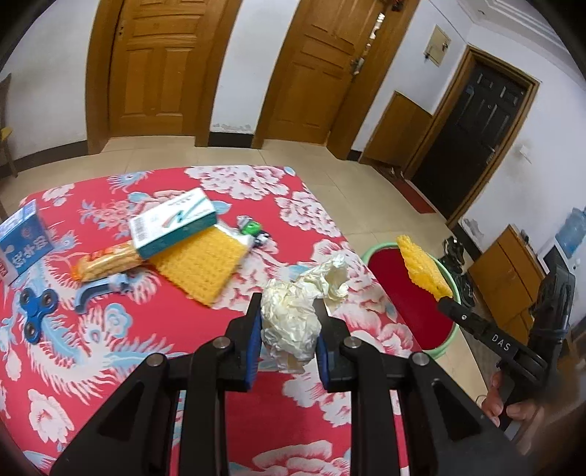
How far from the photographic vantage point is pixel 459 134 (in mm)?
1771

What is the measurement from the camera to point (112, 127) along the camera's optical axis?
1.23m

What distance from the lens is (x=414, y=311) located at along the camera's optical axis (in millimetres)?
474

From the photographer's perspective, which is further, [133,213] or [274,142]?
[274,142]

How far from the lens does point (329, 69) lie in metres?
1.55

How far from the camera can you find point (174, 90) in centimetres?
124.4

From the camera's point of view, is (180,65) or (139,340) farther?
(180,65)

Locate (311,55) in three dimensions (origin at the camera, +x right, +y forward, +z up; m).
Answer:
(0.173, 1.390, 1.551)

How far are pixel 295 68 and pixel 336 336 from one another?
6.585 feet

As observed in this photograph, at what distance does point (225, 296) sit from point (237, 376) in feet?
0.55

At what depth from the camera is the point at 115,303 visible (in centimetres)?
17.3

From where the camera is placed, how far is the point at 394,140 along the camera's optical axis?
6.792 ft

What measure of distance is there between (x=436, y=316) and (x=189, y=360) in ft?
1.64

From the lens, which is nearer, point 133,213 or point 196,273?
point 196,273

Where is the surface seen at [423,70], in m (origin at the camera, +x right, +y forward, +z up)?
(1.316, 1.436, 1.702)

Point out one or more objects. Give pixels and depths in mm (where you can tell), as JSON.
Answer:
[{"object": "snack packet", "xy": [106, 262], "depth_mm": 168}, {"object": "table", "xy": [109, 347], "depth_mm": 142}, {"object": "blue box", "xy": [24, 243]}, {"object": "blue fidget spinner", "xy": [38, 301]}, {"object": "crumpled cream wrapper", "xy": [293, 314], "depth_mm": 101}, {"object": "small toy", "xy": [253, 228], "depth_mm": 280}]

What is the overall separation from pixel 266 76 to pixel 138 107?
1.03m

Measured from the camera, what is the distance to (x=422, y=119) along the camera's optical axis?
6.239 ft
